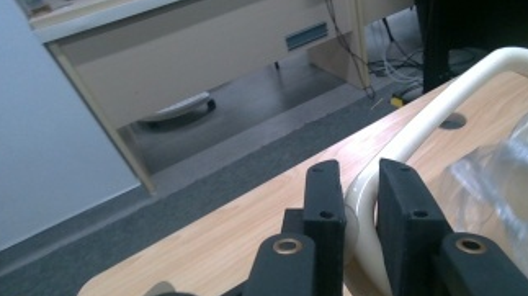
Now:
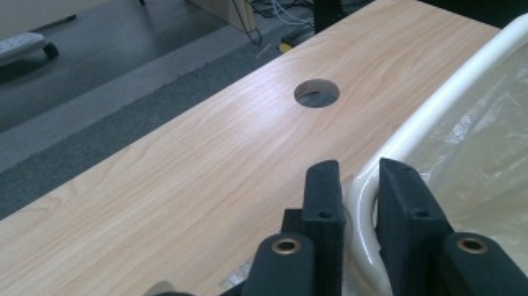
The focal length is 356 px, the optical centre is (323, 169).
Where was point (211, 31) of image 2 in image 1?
[332, 88]
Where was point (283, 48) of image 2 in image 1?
[394, 101]
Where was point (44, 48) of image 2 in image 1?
[208, 102]
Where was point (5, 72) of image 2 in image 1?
[180, 120]
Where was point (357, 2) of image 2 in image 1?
[462, 61]
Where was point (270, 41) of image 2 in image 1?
[382, 96]
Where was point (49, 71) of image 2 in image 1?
[209, 119]
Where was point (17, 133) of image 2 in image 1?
[187, 163]
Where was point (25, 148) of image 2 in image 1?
[192, 174]
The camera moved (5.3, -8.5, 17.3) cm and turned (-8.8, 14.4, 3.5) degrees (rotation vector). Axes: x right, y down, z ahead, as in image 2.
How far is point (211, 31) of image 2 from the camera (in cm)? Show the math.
Match in image 1: (332, 88)
Lens distortion: small
Without the rotation = (332, 88) rotated by (8.8, -14.4, -3.5) degrees = (232, 27)
Disparity in x = 232 − 211 = 21 px
Pixels from centre = 232 − 323 = -91 px
Depth = (focal length × move right − pixels from centre × move ahead) / disparity = (356 × 5.3 − (-91) × 17.3) / 21 = (1886.8 − (-1574.3)) / 21 = 3461.1 / 21 = 164.8 cm
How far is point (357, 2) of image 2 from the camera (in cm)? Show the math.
Match in image 1: (462, 61)
Lens distortion: small
Without the rotation = (462, 61) rotated by (8.8, -14.4, -3.5) degrees = (363, 1)
Disparity in x = 363 − 357 = 6 px, too small to triangulate
Depth ≈ 158.6 cm
